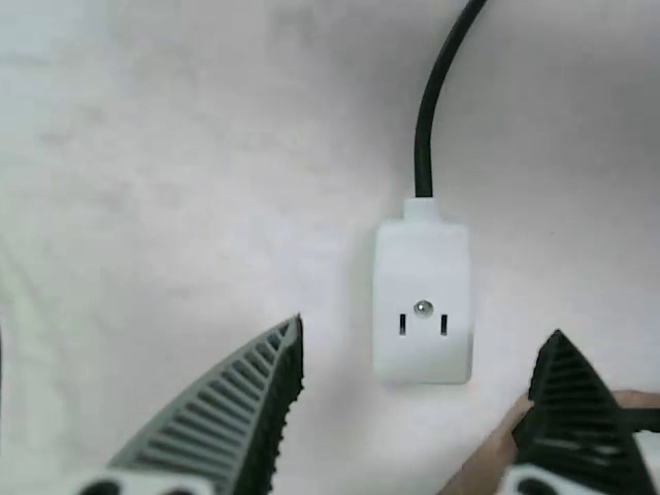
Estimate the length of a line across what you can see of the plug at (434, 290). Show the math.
Physical size: about 3.2 cm
Opposite edges: (373, 289), (471, 291)
Apparent size = sqrt((471 - 373)^2 + (291 - 289)^2) = 98 px
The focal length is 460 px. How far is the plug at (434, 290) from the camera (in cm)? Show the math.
Depth = focal length * physical size / apparent size = 460 * 3.2 / 98 = 15.0 cm
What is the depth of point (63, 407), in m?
0.204
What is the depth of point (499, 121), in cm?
14.8
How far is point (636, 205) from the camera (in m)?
0.149
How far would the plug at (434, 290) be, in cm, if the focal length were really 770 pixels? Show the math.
Depth = focal length * physical size / apparent size = 770 * 3.2 / 98 = 25.1 cm
